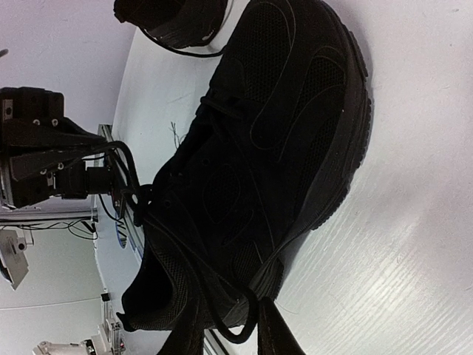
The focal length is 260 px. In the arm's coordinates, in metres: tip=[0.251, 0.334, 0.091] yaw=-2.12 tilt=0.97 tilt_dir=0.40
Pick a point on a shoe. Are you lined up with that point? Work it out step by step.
Shoe: at (264, 163)
Going straight down, the gripper lands at: (343, 256)
Gap right in the image ≈ -0.016 m
Gap up in the image ≈ 0.061 m
Image right, in the arm's axes = (cos(yaw), sin(yaw)) = (cos(-2.12), sin(-2.12)) = (-0.522, -0.853)
Image up, in the arm's axes = (-sin(yaw), cos(yaw)) = (0.853, -0.522)
Move = gap right × image right + gap up × image up = -0.016 × (-0.522, -0.853) + 0.061 × (0.853, -0.522) = (0.060, -0.018) m
Target = tip + move = (0.251, 0.334) + (0.060, -0.018) = (0.311, 0.316) m
Length of the move = √(0.060² + (-0.018)²) = 0.063 m
Lined up (within 0.02 m)? 0.063 ≥ 0.02, so no
